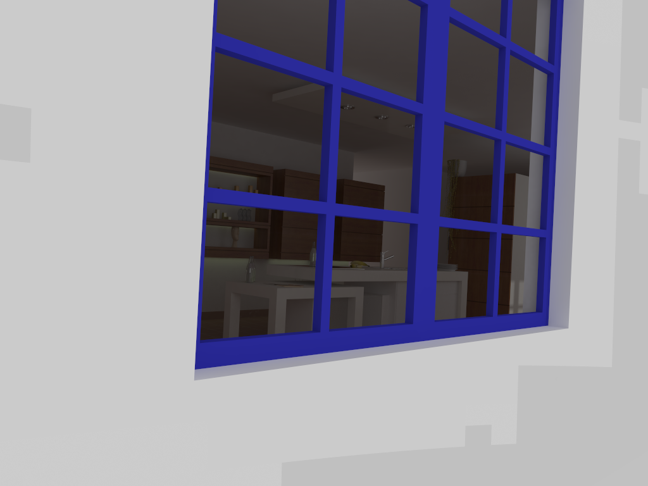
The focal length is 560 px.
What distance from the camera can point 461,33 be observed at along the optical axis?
3850 millimetres

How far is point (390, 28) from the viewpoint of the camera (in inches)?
151

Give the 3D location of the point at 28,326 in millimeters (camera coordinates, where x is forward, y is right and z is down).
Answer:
(904, -475, 135)

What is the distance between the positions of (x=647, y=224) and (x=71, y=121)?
282cm

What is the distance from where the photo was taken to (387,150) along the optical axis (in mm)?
8512

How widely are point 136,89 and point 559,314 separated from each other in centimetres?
191

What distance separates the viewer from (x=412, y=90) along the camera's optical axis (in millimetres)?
5270

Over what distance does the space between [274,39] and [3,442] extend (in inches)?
147

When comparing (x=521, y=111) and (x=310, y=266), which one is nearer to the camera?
(x=310, y=266)

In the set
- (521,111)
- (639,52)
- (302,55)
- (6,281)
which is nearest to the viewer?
(6,281)

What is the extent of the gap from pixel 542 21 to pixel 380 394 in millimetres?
1807

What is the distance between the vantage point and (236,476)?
3.89 ft

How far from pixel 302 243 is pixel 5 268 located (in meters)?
6.78

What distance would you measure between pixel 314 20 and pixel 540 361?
8.79 feet

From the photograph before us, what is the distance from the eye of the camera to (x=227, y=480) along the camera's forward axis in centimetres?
117

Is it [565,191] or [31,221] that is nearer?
[31,221]

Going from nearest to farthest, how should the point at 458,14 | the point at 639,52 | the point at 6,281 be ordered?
1. the point at 6,281
2. the point at 458,14
3. the point at 639,52

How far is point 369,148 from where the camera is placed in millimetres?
8377

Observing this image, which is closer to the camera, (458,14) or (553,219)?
(458,14)

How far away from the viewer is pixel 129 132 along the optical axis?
3.31 feet

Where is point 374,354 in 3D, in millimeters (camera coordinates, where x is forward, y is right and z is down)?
(1493, 134, 295)

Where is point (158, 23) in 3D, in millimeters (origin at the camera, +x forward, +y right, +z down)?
(1040, -307, -407)

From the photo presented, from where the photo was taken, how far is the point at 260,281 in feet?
16.7
